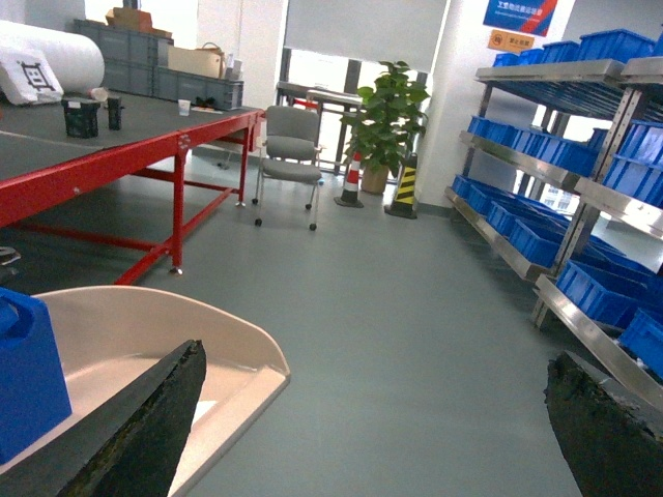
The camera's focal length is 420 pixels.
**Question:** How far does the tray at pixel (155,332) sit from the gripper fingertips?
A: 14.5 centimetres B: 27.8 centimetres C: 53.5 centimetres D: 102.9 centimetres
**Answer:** B

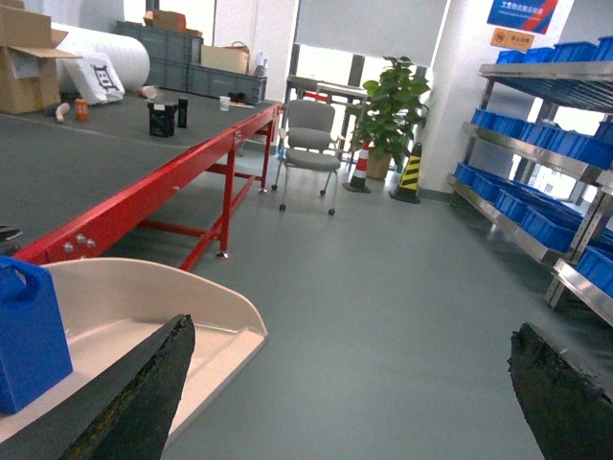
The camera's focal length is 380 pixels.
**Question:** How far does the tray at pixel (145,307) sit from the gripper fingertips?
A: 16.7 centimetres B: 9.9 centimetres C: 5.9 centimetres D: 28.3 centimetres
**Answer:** D

